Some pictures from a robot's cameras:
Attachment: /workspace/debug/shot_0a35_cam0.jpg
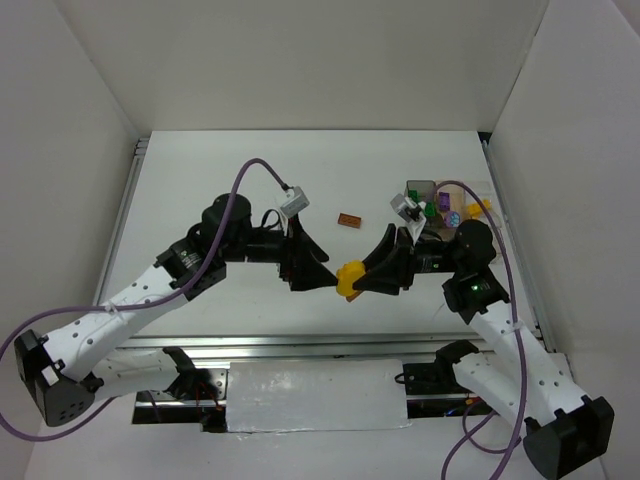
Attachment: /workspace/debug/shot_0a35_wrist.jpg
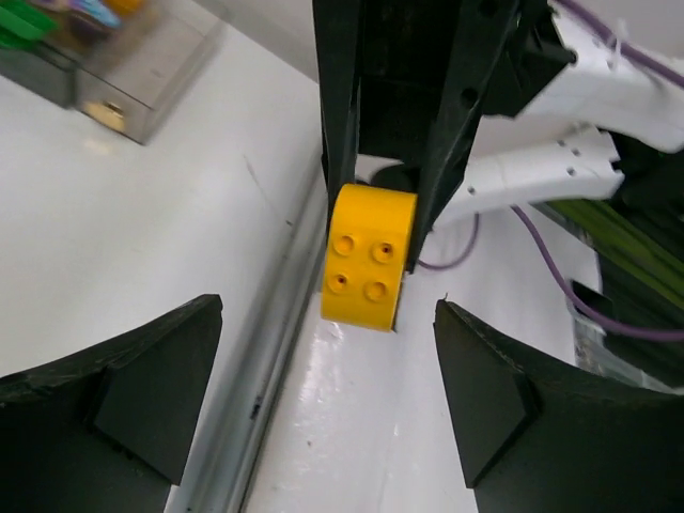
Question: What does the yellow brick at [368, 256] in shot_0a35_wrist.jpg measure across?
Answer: 32mm

